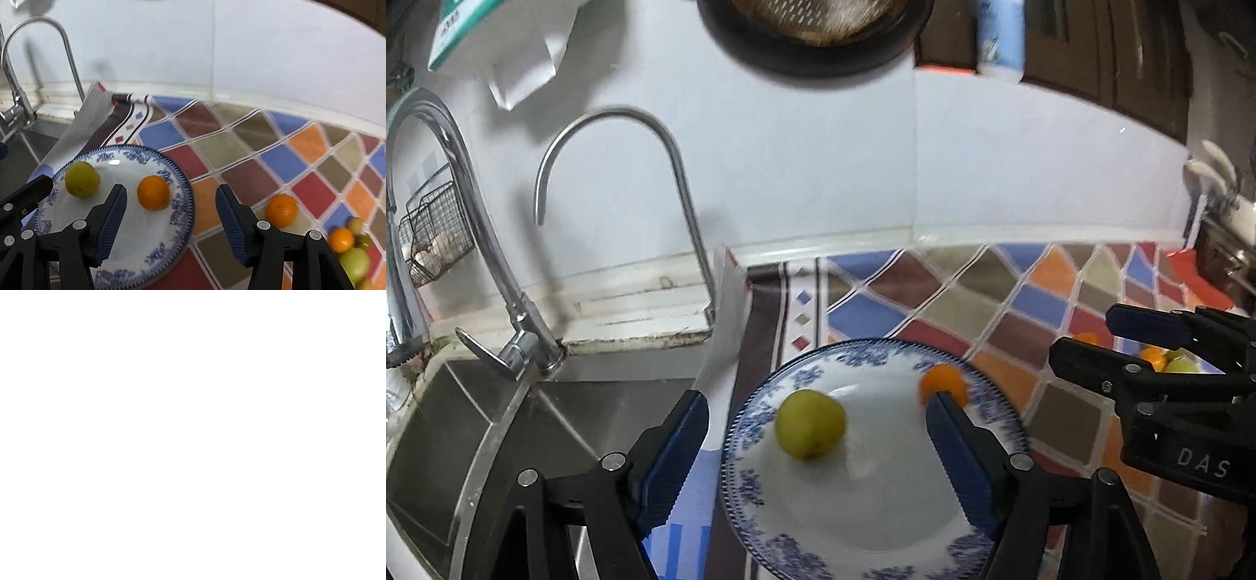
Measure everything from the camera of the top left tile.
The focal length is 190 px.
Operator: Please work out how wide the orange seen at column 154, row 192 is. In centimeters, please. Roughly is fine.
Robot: 4
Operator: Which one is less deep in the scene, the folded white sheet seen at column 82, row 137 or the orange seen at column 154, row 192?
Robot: orange
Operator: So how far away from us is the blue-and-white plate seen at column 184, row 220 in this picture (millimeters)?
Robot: 199
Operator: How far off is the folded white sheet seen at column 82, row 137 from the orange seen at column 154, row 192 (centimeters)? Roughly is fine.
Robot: 19
